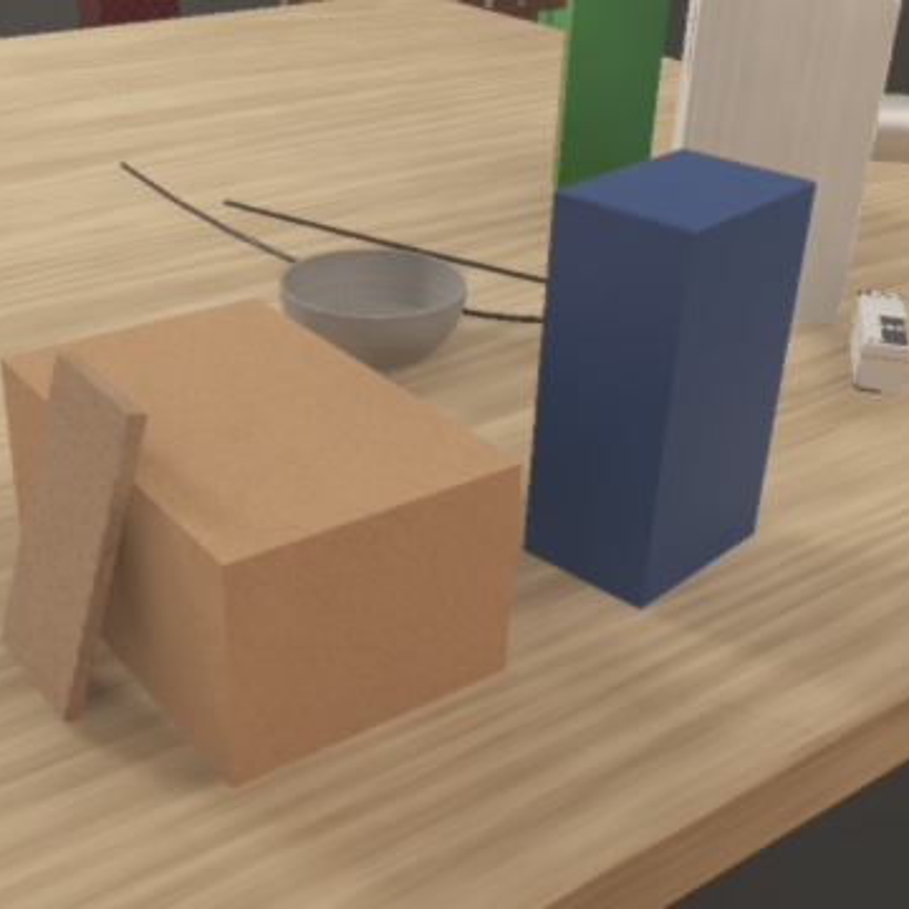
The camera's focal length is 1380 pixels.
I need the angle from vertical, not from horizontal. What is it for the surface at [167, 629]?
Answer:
0 deg
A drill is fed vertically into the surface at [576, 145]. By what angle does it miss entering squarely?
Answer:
90 deg
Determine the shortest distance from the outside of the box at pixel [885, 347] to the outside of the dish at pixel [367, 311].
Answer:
15.7 cm
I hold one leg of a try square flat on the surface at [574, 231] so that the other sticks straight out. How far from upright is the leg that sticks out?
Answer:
90 deg
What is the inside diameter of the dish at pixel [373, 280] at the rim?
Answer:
7.5 cm
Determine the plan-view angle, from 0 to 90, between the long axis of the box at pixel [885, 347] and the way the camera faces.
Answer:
11 deg
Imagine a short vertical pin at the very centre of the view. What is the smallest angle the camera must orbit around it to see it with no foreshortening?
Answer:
28 deg
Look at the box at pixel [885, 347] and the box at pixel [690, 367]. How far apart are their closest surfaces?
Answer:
12.6 cm
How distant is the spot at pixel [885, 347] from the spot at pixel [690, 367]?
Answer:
19.6 cm
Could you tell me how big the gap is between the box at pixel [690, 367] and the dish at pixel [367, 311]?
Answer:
11.0 cm
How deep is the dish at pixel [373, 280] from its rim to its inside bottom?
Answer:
2.1 cm
